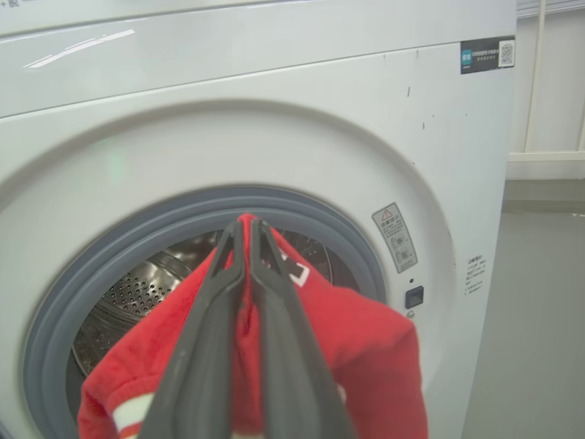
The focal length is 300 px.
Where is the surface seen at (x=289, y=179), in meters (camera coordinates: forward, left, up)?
(0.239, 0.003, 0.032)

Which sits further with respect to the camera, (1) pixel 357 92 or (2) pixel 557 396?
(2) pixel 557 396

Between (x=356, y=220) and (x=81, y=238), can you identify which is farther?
(x=356, y=220)

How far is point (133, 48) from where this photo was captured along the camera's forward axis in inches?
6.18

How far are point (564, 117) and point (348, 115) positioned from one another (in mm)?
1995

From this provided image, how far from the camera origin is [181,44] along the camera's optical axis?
0.167m

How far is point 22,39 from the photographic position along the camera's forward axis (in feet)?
0.441

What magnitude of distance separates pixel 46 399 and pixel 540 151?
7.207 feet

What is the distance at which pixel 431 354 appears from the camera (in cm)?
38.2

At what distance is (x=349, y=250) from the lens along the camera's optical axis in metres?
0.286

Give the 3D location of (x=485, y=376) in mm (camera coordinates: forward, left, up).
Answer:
(775, -458, -375)

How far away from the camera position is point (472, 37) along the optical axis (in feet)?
0.817

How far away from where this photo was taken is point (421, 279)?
13.68 inches

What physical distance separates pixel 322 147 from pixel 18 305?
24.9cm

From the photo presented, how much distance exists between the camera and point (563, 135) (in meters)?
1.669

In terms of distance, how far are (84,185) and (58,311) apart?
98 mm

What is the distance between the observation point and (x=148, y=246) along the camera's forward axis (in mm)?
210

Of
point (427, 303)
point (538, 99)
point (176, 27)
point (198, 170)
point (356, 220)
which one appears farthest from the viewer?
point (538, 99)

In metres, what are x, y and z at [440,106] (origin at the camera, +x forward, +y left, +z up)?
(0.256, -0.118, 0.092)

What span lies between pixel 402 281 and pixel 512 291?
922mm

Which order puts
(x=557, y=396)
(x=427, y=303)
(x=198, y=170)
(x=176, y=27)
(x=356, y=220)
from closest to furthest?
(x=176, y=27)
(x=198, y=170)
(x=356, y=220)
(x=427, y=303)
(x=557, y=396)

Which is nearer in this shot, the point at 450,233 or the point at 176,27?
the point at 176,27
